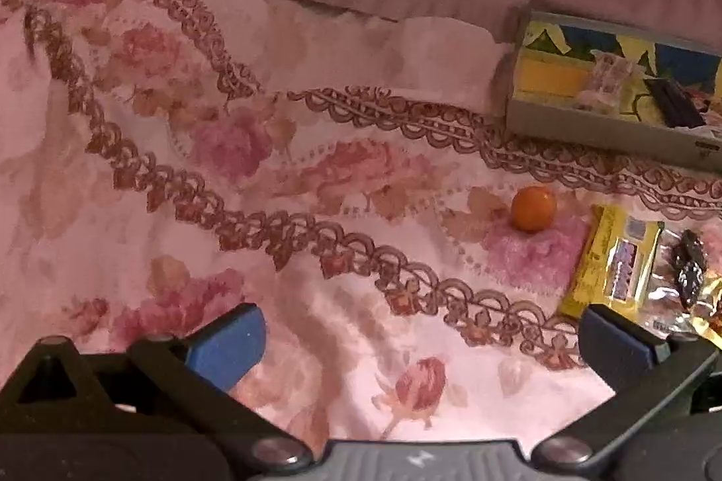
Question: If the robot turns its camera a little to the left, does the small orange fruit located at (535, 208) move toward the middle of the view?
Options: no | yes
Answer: no

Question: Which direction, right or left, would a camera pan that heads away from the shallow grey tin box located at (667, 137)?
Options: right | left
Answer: left

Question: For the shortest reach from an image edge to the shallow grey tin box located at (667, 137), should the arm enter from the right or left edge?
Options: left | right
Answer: right

